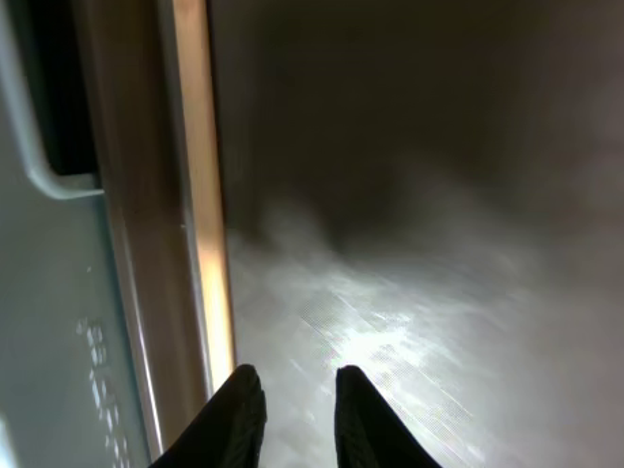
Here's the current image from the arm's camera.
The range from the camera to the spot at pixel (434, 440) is 13.3 centimetres.
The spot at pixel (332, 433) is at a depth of 13.6 centimetres.
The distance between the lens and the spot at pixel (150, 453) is 12.8 centimetres.
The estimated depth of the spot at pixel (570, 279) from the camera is 11.6 centimetres.
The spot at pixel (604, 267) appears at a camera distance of 11.4 centimetres.
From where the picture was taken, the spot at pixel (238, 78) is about 11.0 centimetres away.
